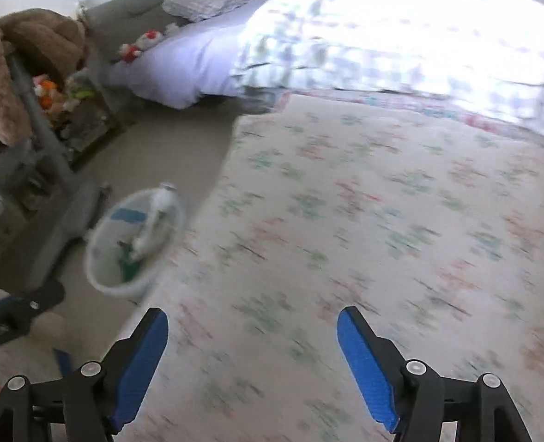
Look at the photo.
**How far away does the bedspread at pixel 390,236 sit from the point where this was shot (mm)? A rough figure will do. Number only.**
258

**I need to know if the surface at 363,424 is closer than 300 mm to the camera.**
Yes

**How far away does the surface at 494,215 sit from the point where this was shot (mm)? A rough figure will do. Number only.**
234

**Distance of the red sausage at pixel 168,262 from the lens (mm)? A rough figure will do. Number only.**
Not in view

